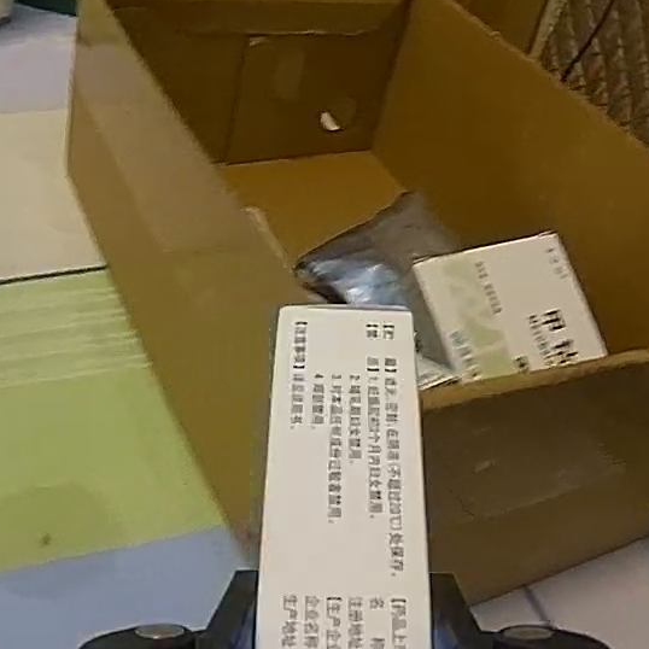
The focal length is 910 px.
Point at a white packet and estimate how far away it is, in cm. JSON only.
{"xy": [506, 314], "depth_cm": 37.4}
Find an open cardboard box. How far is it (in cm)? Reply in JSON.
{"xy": [608, 452], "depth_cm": 30.5}
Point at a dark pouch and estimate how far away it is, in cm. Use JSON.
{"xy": [373, 253], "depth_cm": 43.2}
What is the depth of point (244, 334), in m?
0.299
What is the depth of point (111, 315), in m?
0.433
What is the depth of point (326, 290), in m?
0.432
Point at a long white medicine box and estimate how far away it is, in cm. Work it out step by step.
Position in the image: (345, 537)
Edge pixels: (258, 572), (428, 572)
Span in the image = 428 - 258 = 170 px
Real span: about 2.5 cm
Distance = focal length * real span / span in the image = 910 * 2.5 / 170 = 13.4 cm
